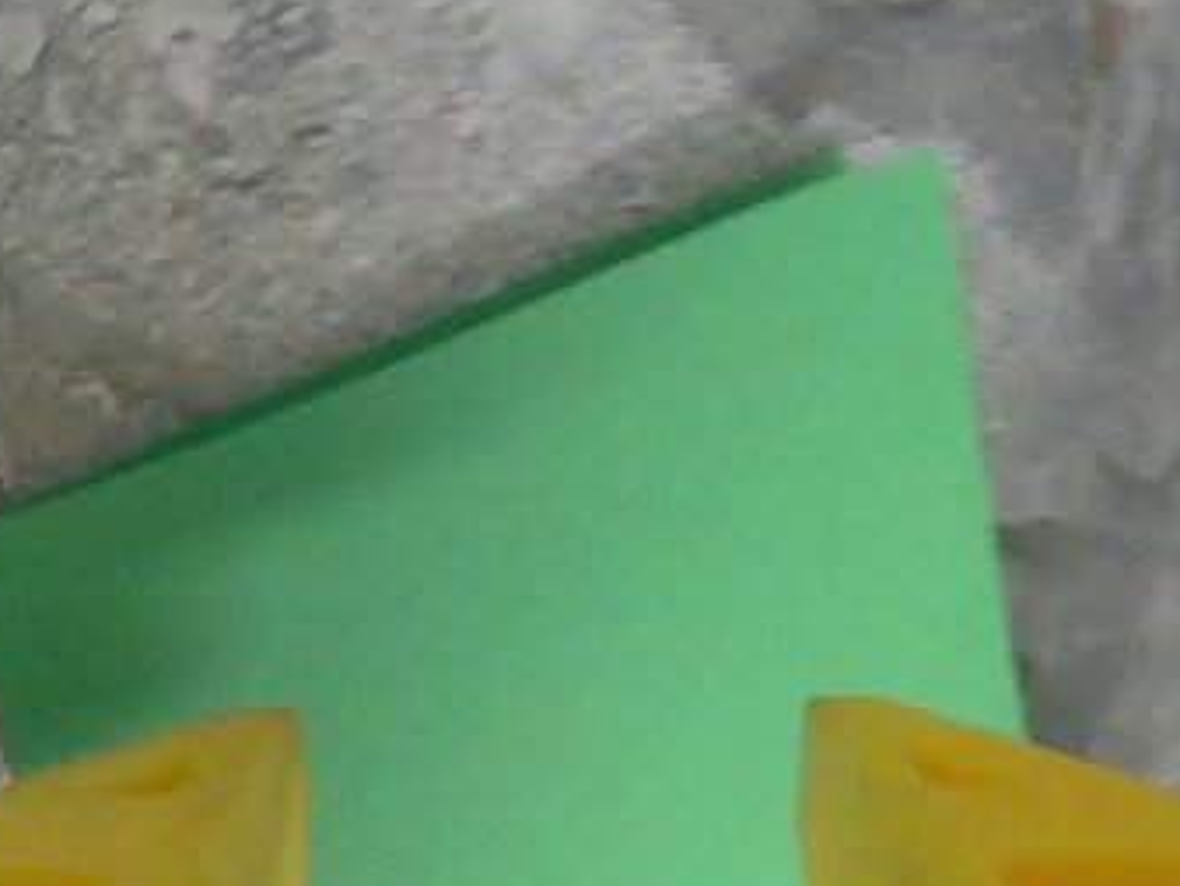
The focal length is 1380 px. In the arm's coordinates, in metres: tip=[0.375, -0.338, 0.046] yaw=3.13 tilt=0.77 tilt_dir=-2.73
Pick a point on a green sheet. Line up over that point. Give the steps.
Green sheet: at (551, 565)
Where the gripper would land: (337, 654)
Gap right in the picture ≈ 0.023 m
Gap up in the picture ≈ 0.002 m
Picture right, in the arm's axes = (cos(yaw), sin(yaw)) = (cos(3.13), sin(3.13)) = (-1.000, 0.012)
Picture up, in the arm's axes = (-sin(yaw), cos(yaw)) = (-0.012, -1.000)
Move = gap right · picture right + gap up · picture up = 0.023 · (-1.000, 0.012) + 0.002 · (-0.012, -1.000) = (-0.023, -0.002) m
New position = tip + move = (0.375, -0.338) + (-0.023, -0.002) = (0.352, -0.340) m
Length of the move = √((-0.023)² + (-0.002)²) = 0.023 m
Lined up before moving (within 0.02 m)? 0.023 ≥ 0.02, so no
